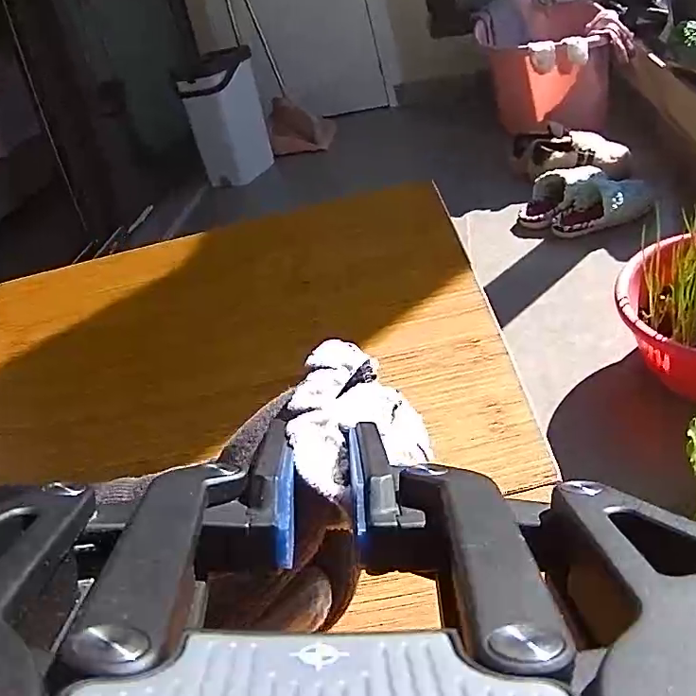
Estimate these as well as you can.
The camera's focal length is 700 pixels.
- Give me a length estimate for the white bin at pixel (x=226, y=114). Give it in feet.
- 1.4 ft.
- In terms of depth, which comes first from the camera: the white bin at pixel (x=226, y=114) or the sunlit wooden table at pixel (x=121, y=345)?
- The sunlit wooden table.
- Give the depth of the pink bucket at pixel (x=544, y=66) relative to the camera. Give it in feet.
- 5.6 ft.
